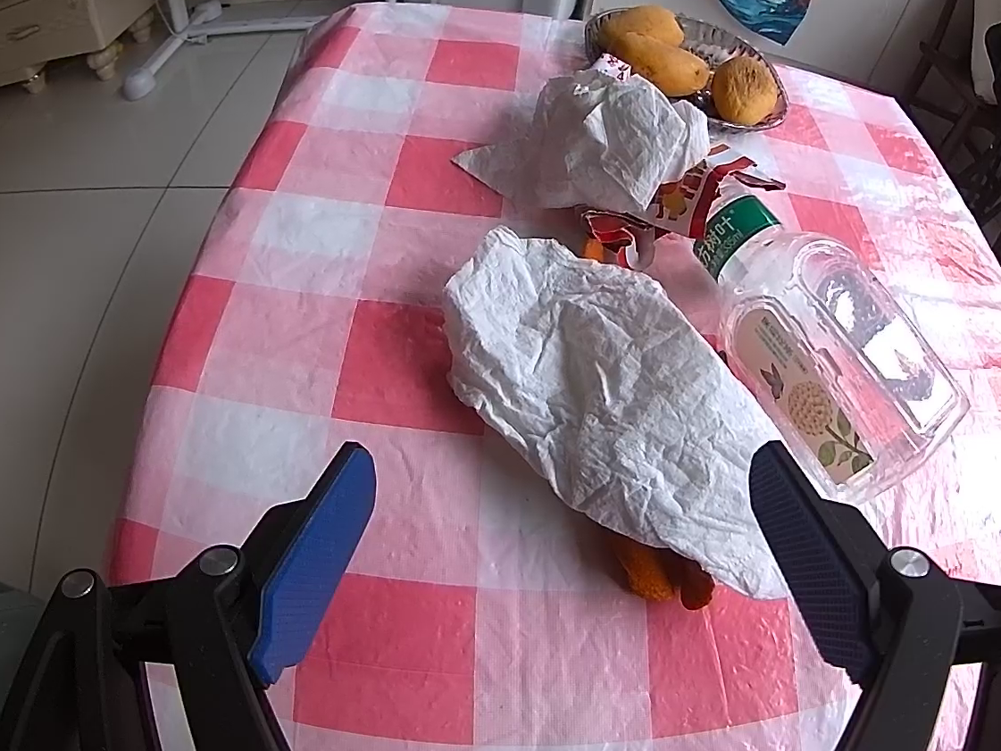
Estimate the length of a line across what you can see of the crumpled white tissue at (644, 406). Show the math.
Actual size ≈ 6.9 cm
Opposite edges: (557, 495), (707, 343)
Size in the image = √((707 - 557)² + (495 - 343)²) = 214 px
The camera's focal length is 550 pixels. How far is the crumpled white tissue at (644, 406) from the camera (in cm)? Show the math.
Distance from the camera = focal length · actual size / size in the image = 550 · 6.9 / 214 = 17.7 cm
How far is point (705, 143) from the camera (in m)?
0.224
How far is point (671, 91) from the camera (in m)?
0.327
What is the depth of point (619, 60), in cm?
29.7
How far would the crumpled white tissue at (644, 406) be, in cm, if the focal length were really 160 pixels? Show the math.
Distance from the camera = focal length · actual size / size in the image = 160 · 6.9 / 214 = 5.2 cm
